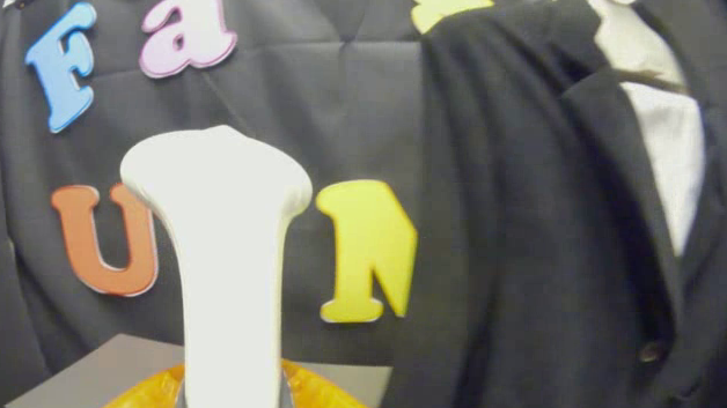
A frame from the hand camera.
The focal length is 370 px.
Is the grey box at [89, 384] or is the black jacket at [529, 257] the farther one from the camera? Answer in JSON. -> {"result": "grey box"}
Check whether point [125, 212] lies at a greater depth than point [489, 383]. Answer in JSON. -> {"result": true}
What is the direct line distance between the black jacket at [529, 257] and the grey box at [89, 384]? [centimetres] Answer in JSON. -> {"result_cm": 54.2}
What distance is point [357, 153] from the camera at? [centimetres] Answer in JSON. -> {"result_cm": 65.6}
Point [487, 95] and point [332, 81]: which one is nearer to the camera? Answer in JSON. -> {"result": "point [487, 95]"}
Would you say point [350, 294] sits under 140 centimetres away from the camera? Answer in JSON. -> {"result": true}
